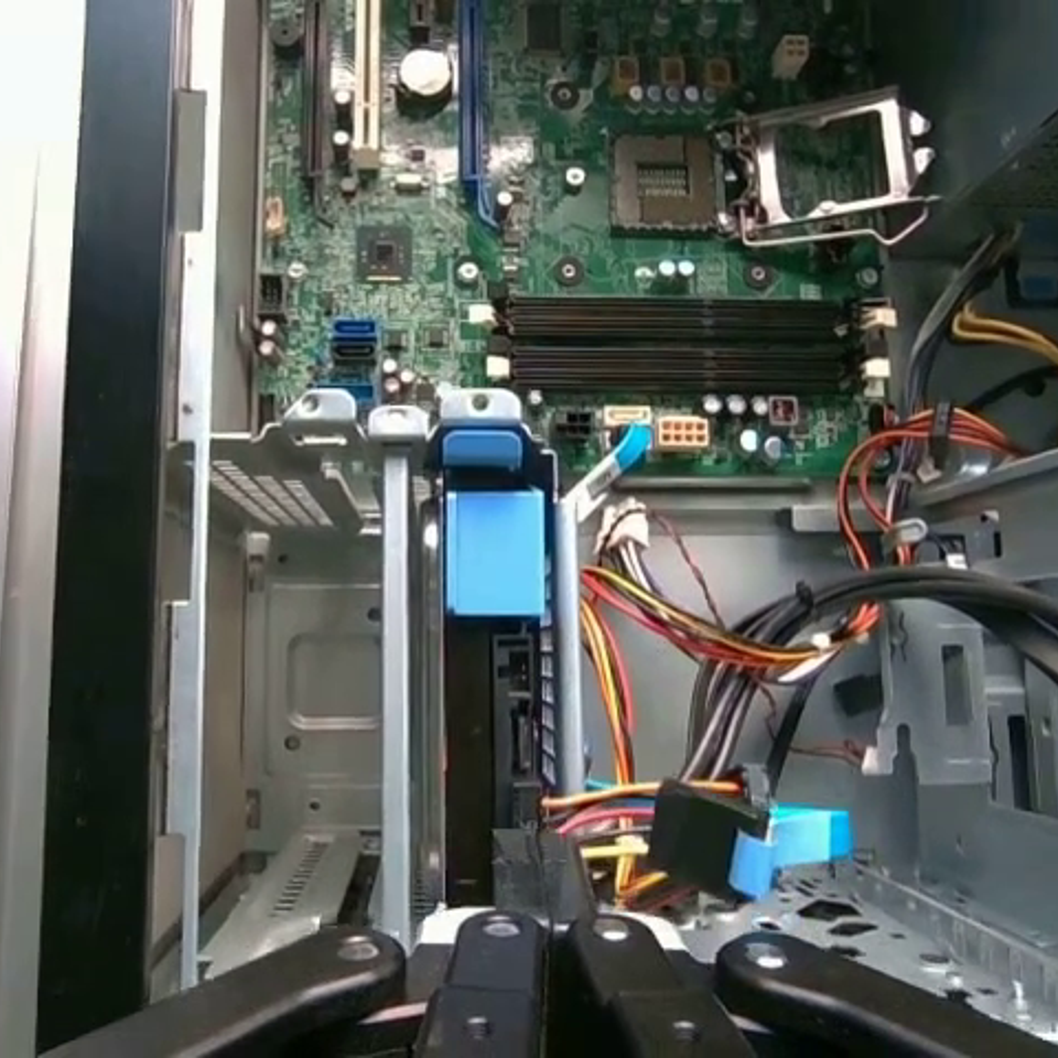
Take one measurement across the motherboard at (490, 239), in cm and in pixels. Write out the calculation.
Real span ≈ 23.4 cm
Edge pixels: (263, 239), (856, 239)
Span in pixels = 856 - 263 = 593 px
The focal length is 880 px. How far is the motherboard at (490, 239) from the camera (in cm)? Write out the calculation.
Distance from the camera = focal length · real span / span in pixels = 880 · 23.4 / 593 = 34.7 cm
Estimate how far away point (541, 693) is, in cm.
18.9
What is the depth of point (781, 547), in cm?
34.6
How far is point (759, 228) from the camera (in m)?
0.34
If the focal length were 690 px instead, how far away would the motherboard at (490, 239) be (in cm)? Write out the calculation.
Distance from the camera = focal length · real span / span in pixels = 690 · 23.4 / 593 = 27.2 cm
